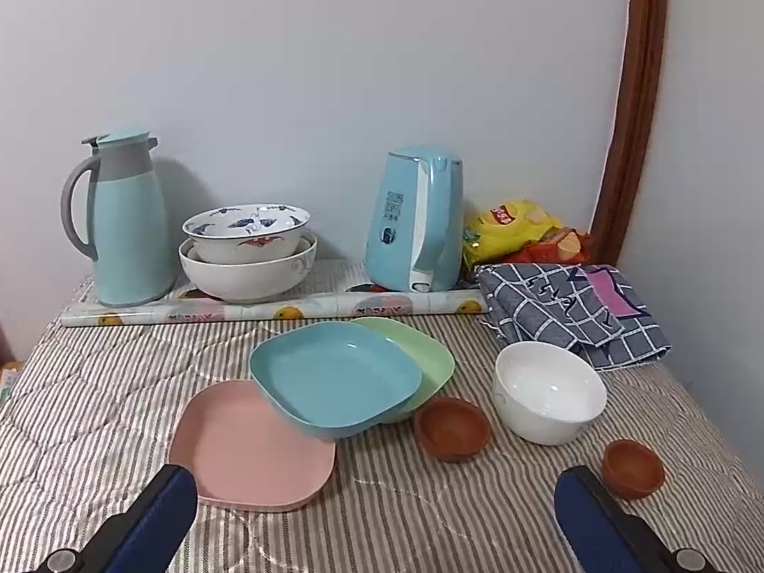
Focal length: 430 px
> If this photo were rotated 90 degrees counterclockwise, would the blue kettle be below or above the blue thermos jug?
above
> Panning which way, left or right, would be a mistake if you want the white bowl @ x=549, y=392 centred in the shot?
left
